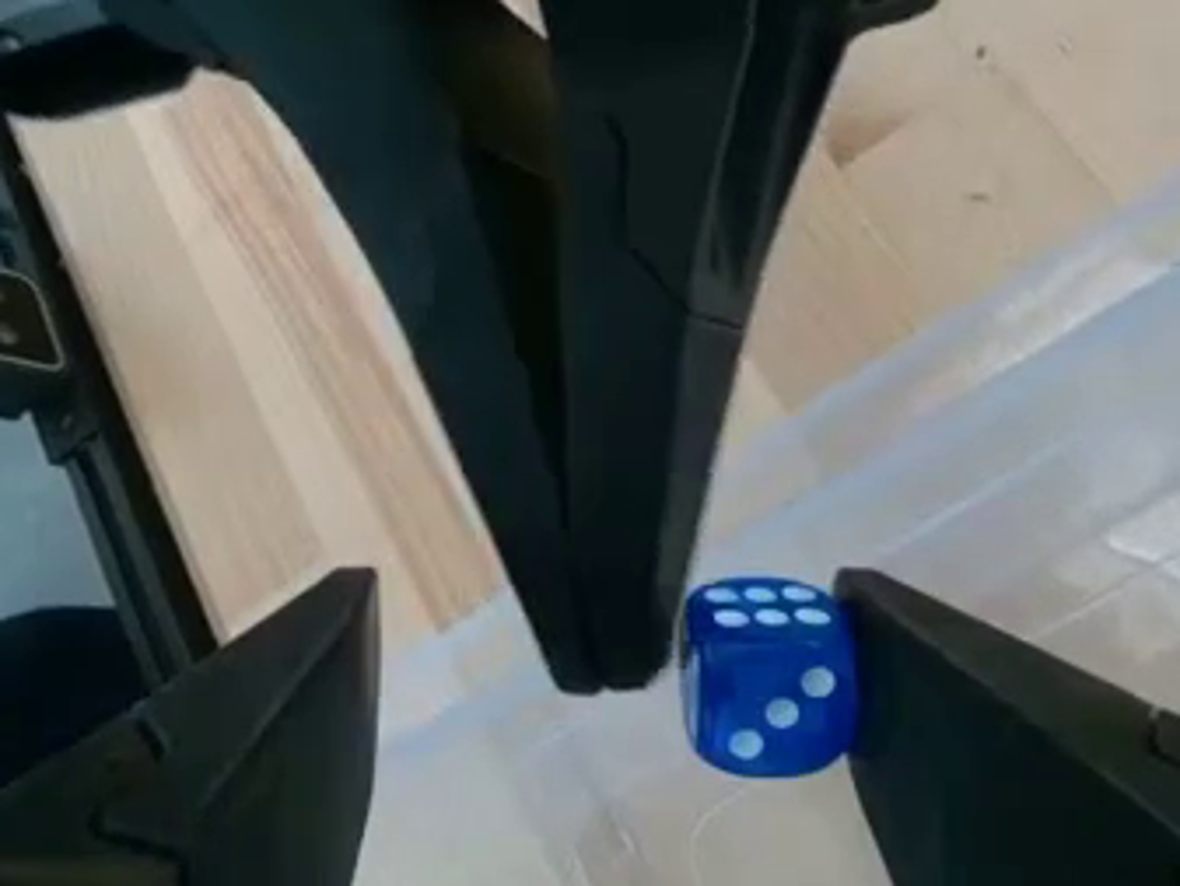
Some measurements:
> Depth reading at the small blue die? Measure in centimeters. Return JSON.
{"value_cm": 10.2}
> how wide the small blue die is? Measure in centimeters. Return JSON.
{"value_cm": 1.5}
